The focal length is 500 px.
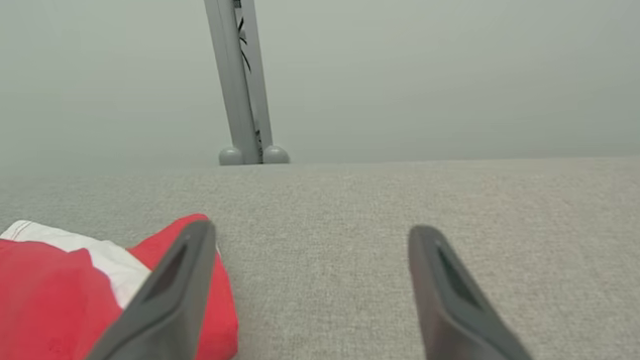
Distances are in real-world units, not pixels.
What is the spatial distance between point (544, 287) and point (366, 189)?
0.156 meters

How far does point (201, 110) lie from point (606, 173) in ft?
1.764

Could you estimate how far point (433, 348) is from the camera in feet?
0.276

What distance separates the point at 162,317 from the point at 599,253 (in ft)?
0.955

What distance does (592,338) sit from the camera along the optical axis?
23.6cm

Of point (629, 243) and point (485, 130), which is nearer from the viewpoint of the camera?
point (629, 243)

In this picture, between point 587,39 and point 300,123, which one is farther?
point 300,123

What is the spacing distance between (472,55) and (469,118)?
0.285 feet

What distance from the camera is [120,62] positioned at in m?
0.704

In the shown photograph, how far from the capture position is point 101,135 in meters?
0.768

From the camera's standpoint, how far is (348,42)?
0.652 metres

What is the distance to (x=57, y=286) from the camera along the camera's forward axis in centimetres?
19.2

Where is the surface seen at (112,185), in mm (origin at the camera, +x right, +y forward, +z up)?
(-185, 431, -4)

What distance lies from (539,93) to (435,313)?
0.645 m

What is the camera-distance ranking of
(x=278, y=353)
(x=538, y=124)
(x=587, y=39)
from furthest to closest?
1. (x=538, y=124)
2. (x=587, y=39)
3. (x=278, y=353)

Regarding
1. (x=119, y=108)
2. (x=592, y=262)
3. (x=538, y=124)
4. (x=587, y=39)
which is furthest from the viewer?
(x=119, y=108)

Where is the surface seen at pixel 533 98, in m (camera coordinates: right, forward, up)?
(0.282, 0.659, 0.109)

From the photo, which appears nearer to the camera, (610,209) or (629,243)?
(629,243)

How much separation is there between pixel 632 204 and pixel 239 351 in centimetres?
28.7

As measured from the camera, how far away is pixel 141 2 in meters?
0.659

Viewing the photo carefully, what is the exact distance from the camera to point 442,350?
82 millimetres

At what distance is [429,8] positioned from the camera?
620 mm

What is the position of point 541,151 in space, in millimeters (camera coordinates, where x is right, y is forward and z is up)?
(311, 694, 41)
